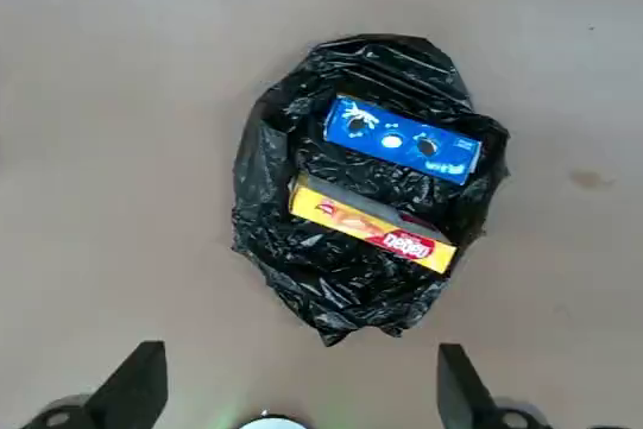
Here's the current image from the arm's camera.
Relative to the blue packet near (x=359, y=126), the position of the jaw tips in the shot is lower.
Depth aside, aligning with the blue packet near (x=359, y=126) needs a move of 3.6 centimetres to the right and 8.8 centimetres up.
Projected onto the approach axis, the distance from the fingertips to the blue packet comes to 37.2 centimetres.
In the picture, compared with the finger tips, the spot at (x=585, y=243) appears higher.
